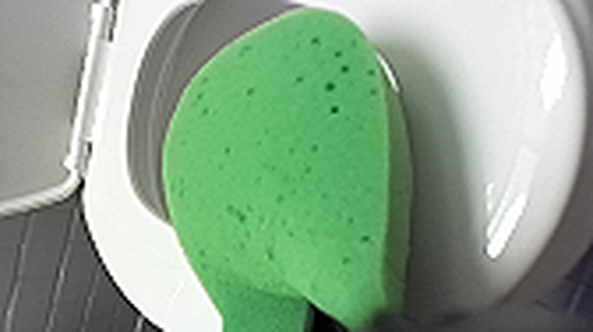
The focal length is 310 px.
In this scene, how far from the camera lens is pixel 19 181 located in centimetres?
37.0

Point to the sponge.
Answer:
(284, 167)

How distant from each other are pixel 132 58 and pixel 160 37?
0.045 m

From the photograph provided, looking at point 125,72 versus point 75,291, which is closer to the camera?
point 125,72

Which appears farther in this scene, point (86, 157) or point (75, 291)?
point (75, 291)

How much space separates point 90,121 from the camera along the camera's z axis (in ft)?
1.263

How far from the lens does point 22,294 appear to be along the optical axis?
0.669 m

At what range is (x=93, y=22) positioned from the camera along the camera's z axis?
1.252 ft

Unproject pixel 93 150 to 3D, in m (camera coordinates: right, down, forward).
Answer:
(-0.243, -0.023, 0.384)

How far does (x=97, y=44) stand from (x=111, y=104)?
7.8 cm

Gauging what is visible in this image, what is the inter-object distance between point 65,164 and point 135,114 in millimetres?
127

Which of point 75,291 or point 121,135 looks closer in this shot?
point 121,135

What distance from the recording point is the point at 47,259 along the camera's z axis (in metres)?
0.683

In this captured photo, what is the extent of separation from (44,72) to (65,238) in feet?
1.541

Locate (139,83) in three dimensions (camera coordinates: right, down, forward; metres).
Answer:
(-0.171, -0.099, 0.353)

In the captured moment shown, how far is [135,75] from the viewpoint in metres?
0.349

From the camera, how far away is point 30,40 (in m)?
0.367

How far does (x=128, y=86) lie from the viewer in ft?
1.169
